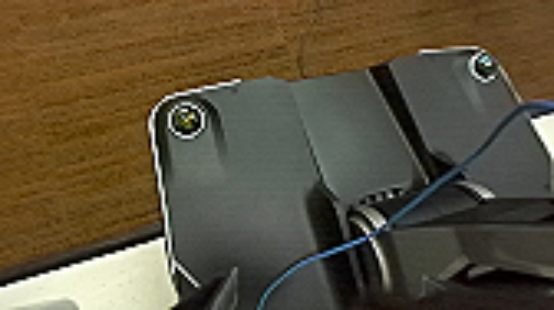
Operator: Does the camera see pixel [248, 209] from a shorter distance than pixel [84, 54]? (yes/no)
Robot: Yes
Operator: Estimate the true distance between pixel [84, 54] and pixel [245, 229].
Robot: 611 mm
Operator: What's the range from the camera to pixel [235, 54]?
Robot: 783 mm
Operator: Not the pixel distance, the real one: how far is pixel [235, 54] from pixel [248, 209]?
Robot: 499 mm
Operator: What's the depth of pixel [8, 113] in this frame?
Robot: 668 mm
Operator: For this image, determine the depth of pixel [242, 64].
Robot: 782 mm
Operator: Estimate depth: pixel [387, 209].
Robot: 363 mm
